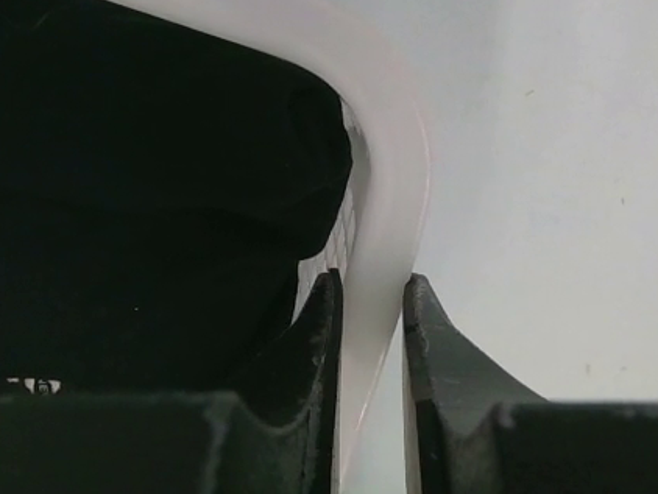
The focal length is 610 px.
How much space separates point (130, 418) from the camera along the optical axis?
0.036 m

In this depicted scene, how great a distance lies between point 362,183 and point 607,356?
0.562 ft

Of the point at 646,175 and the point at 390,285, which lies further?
the point at 646,175

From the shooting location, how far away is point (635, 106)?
0.682 ft

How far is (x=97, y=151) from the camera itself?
230 mm

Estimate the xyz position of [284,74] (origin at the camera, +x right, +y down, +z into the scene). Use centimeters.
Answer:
(-1.6, -6.2, 21.8)

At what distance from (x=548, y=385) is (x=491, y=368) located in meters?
0.195

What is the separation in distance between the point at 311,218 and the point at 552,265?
9.9 centimetres

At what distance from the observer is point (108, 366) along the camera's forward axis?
26.3cm

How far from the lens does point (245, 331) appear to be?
0.829 ft

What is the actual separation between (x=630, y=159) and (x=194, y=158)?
16.2 cm

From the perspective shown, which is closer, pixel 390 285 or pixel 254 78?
pixel 390 285

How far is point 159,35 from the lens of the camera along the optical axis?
221 mm

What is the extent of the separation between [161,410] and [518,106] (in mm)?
207

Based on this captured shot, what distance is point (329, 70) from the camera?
0.126 metres

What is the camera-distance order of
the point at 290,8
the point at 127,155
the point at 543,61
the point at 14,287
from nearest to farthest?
the point at 290,8, the point at 543,61, the point at 127,155, the point at 14,287

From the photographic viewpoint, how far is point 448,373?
8.7cm

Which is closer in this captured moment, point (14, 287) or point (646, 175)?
point (646, 175)

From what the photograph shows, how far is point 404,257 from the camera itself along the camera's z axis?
137mm

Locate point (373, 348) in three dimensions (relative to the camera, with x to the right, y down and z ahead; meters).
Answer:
(0.011, 0.023, 0.142)

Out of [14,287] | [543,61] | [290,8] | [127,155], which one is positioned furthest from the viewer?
[14,287]

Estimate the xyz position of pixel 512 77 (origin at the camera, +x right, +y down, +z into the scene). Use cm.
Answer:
(6.6, -6.1, 21.3)

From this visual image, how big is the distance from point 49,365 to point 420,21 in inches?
8.04
